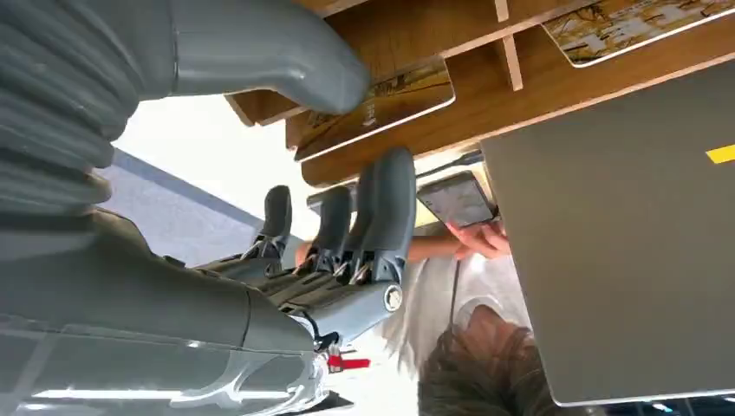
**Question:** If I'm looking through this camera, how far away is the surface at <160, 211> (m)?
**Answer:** 1.990 meters

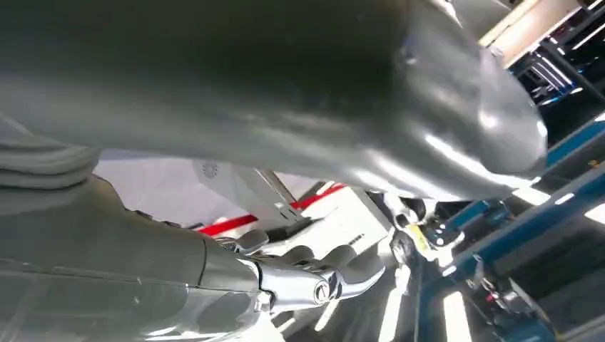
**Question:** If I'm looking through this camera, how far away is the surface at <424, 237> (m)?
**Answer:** 2.044 meters

